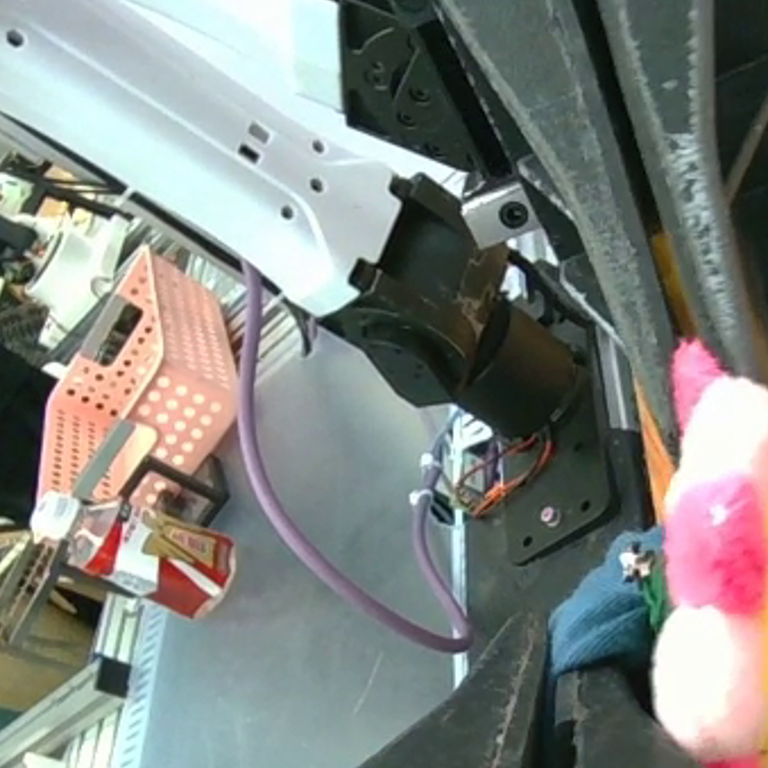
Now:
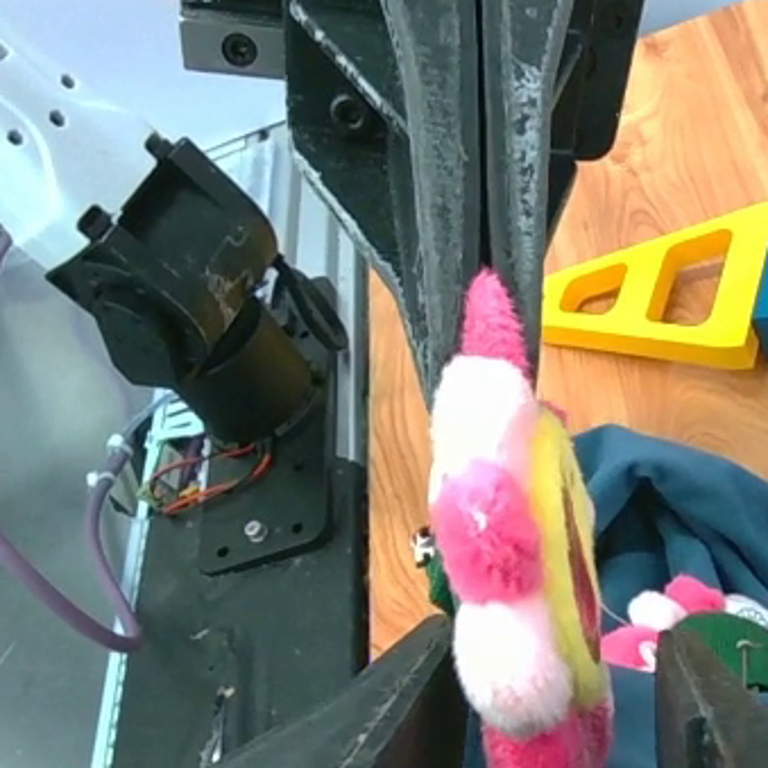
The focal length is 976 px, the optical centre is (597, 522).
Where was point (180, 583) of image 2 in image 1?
[497, 577]
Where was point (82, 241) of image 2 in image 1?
[353, 293]
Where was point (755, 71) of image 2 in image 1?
out of view
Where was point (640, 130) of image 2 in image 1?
out of view
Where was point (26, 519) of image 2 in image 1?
[373, 545]
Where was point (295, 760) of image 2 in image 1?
on the gripper
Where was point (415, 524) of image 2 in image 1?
hidden
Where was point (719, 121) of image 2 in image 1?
out of view
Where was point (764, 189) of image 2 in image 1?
out of view
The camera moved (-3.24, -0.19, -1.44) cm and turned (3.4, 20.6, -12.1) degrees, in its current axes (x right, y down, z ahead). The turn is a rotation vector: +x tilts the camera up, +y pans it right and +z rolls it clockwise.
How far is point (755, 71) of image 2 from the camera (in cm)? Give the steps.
Match in image 1: out of view, so can't triangulate
Depth ≈ 59.1 cm
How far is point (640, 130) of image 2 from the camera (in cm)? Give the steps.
Match in image 1: out of view, so can't triangulate
Depth ≈ 59.0 cm
